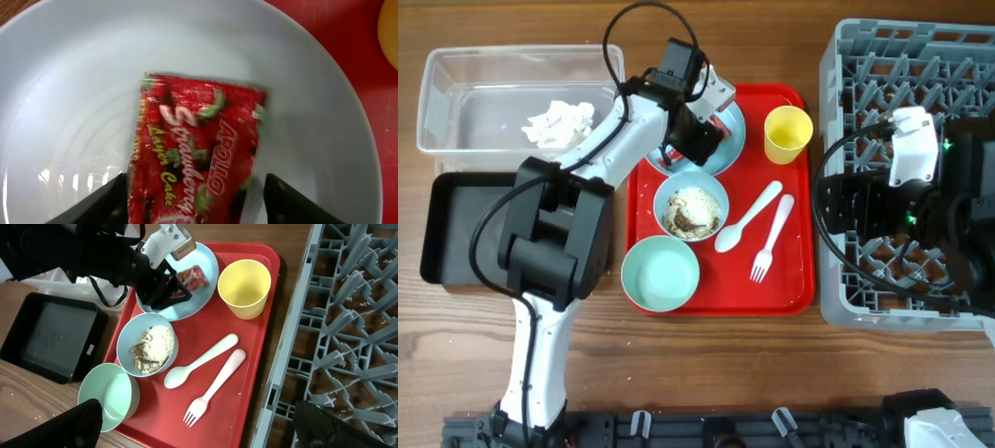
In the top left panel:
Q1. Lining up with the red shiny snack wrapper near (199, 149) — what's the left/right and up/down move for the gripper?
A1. 0.1 cm to the right, 1.6 cm up

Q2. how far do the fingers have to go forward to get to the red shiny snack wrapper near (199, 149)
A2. 0.6 cm

